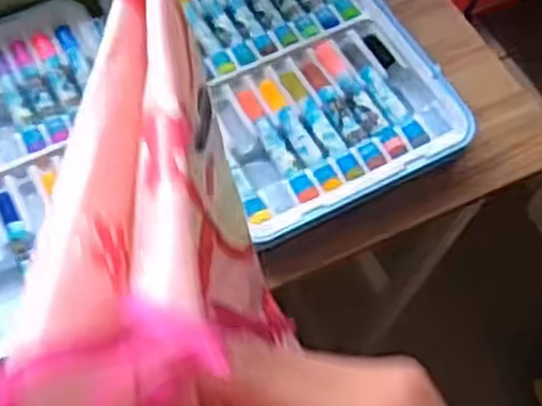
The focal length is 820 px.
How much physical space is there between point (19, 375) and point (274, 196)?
345 millimetres

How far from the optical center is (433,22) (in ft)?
2.181

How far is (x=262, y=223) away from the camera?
549mm

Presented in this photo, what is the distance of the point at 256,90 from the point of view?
0.589 metres

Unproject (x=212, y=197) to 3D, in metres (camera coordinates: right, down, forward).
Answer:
(-0.027, -0.003, 0.381)

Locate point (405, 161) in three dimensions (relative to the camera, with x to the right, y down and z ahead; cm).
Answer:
(8.8, -2.9, 57.4)

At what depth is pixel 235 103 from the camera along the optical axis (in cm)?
58.2

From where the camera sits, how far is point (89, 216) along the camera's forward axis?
0.835 ft

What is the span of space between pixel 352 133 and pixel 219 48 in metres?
0.115

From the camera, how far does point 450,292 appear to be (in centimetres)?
123.0

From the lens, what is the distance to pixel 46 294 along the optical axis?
23.8cm

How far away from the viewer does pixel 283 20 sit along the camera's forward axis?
0.616 meters

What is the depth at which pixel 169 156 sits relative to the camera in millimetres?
254

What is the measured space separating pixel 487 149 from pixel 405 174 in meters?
0.083

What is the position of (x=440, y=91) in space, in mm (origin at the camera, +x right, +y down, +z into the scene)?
(117, -80, 602)
